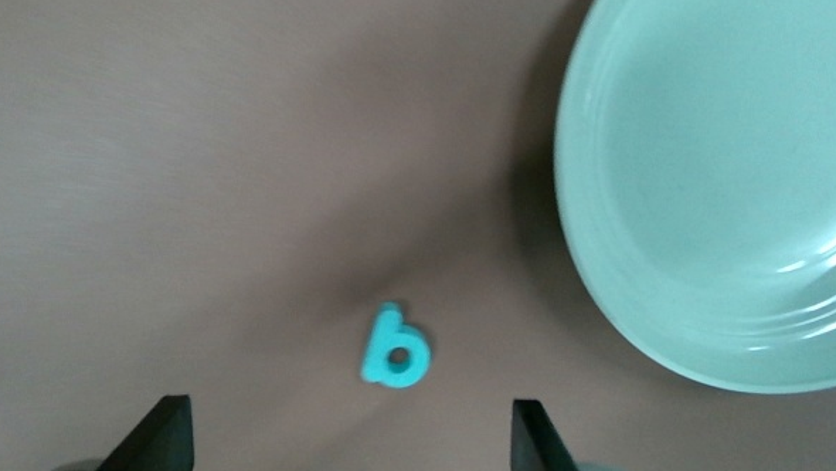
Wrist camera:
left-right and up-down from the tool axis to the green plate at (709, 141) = 13.1 centimetres right, then 8.1 centimetres up
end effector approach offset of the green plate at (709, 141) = 5.2 centimetres
